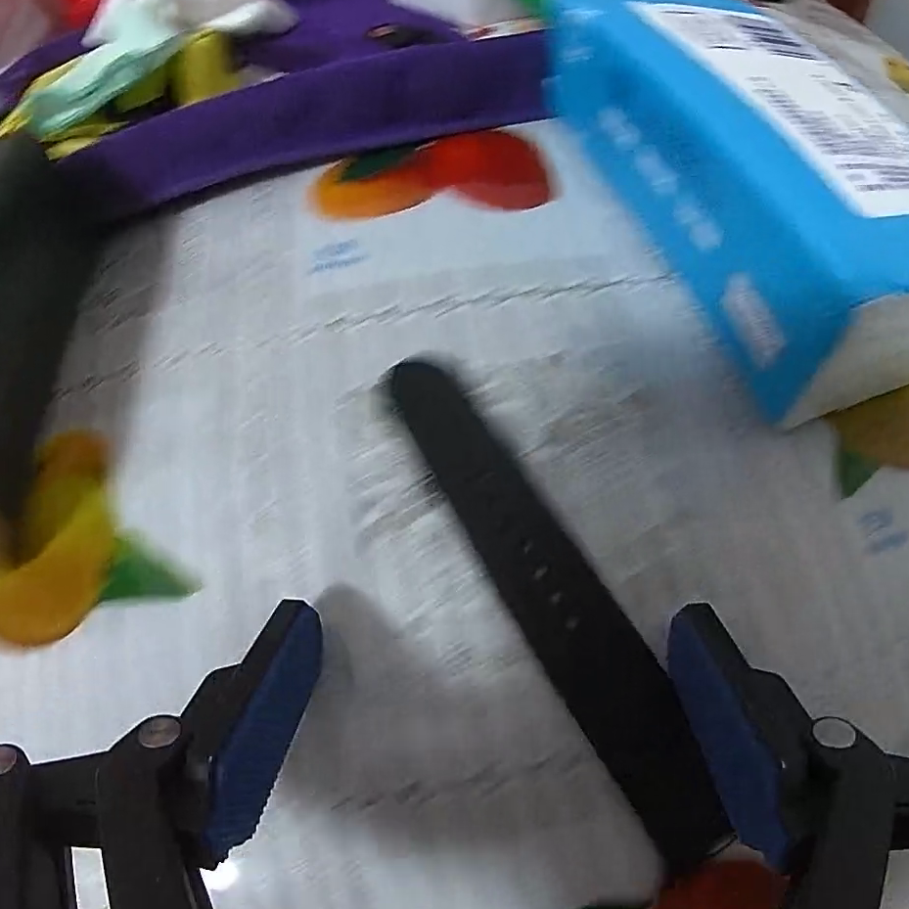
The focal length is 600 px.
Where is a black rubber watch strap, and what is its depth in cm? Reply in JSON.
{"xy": [503, 531], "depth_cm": 12.8}
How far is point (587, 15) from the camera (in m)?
0.15
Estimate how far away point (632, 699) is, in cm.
11.0
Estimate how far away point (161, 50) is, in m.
0.16
